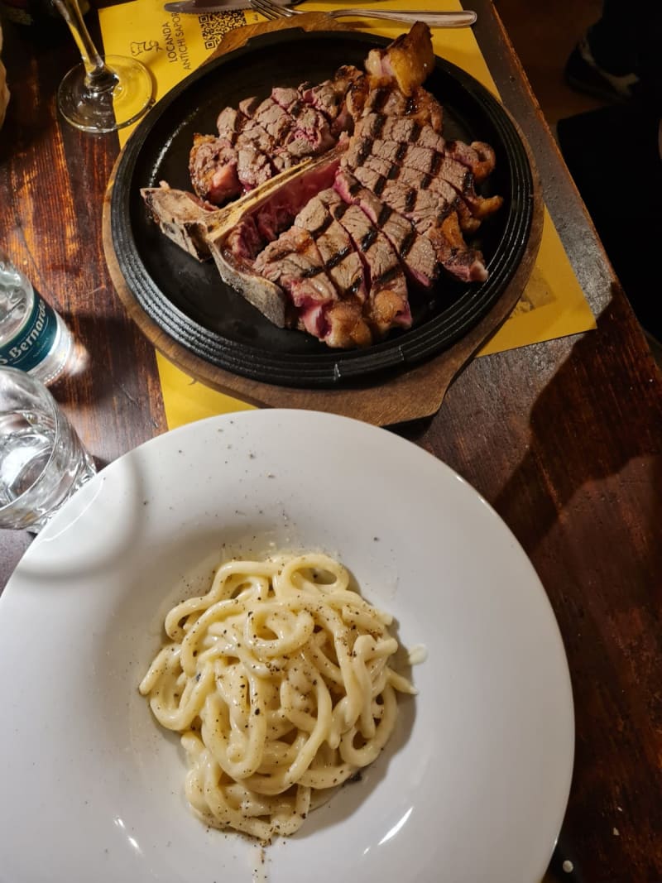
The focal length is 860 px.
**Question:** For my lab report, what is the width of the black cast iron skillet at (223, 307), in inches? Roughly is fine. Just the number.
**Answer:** 12

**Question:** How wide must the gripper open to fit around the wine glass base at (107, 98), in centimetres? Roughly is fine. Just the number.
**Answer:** 7

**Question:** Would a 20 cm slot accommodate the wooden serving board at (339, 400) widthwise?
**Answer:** no

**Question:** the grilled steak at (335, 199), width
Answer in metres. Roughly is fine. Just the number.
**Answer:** 0.19

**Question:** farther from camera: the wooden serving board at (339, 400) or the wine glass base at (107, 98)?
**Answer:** wine glass base

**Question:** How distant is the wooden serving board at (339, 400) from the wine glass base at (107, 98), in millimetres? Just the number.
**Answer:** 319

